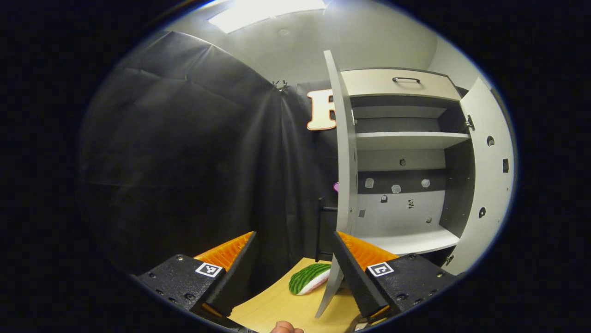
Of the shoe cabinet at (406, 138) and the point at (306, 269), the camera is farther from the point at (306, 269).
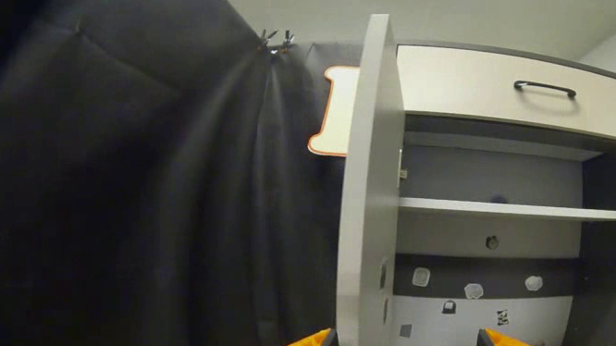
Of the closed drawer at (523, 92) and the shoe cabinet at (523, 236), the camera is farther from the shoe cabinet.
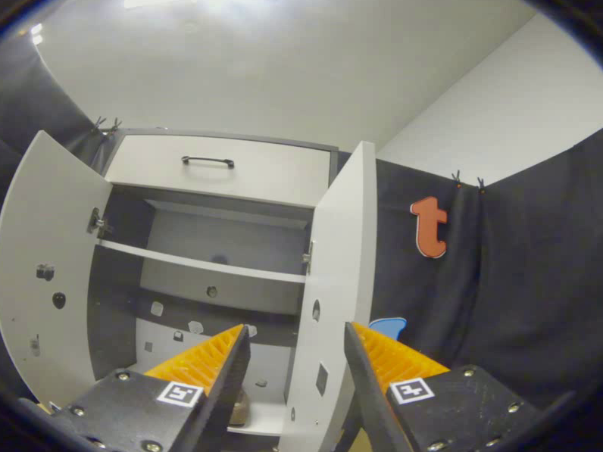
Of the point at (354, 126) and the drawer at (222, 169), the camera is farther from the point at (354, 126).
